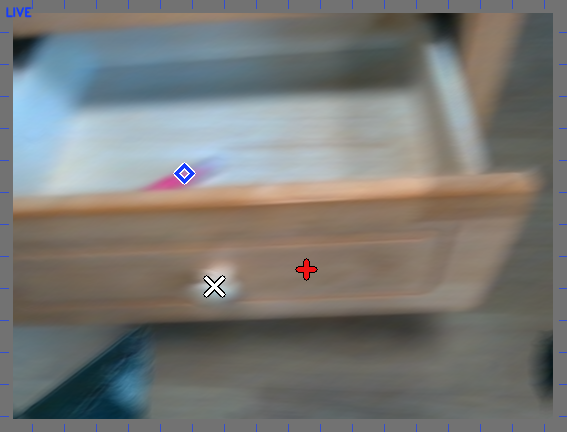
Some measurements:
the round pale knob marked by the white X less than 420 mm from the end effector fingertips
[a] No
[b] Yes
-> b
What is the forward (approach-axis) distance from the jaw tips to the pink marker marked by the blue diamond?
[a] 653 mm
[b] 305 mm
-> b
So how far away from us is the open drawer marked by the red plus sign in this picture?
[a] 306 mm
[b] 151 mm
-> a
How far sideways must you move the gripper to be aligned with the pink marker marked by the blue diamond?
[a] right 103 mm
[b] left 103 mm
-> b
